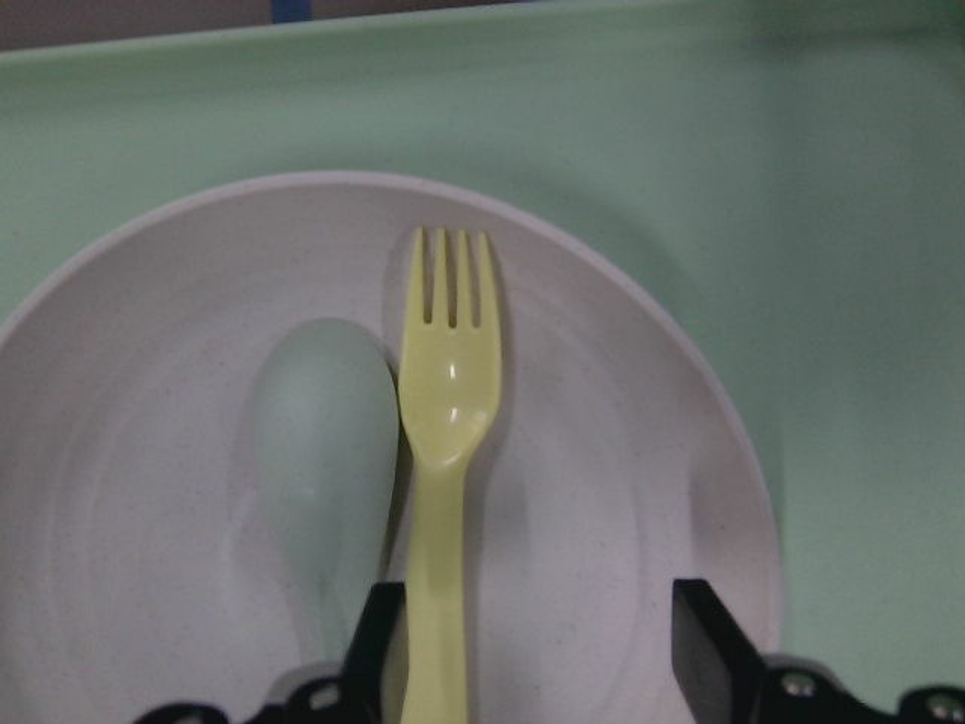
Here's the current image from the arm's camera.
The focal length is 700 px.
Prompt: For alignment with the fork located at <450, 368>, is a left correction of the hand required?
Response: Yep.

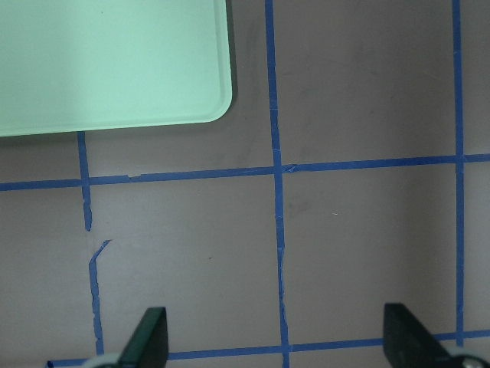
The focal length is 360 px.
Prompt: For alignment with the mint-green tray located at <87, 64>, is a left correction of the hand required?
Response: Yep.

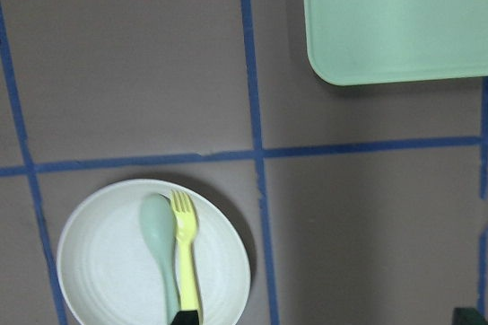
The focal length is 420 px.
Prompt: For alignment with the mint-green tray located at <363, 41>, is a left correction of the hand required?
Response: Nope.

